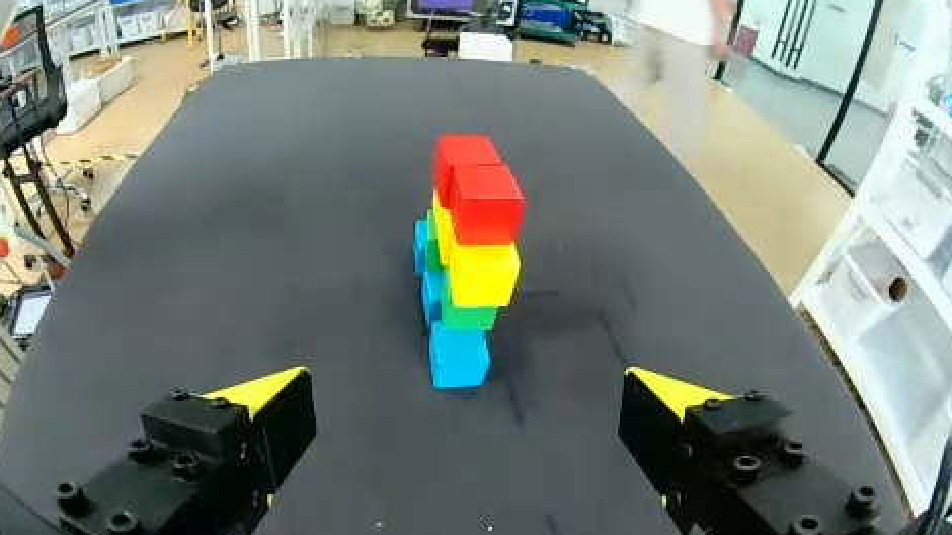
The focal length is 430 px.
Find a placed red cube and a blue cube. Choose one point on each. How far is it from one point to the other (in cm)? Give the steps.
Placed red cube: at (458, 148), depth ≈ 23.3 cm
Blue cube: at (458, 351), depth ≈ 23.6 cm
Difference in the image plane ≈ 11.3 cm
Depth difference = 23.6 - 23.3 = 0.3 cm
Total distance = √(difference in the image plane² + depth difference²) = √(11.3² + 0.3²) = 11.3 cm
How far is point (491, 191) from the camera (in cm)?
20.4
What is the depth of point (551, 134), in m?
0.527
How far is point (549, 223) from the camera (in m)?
0.385
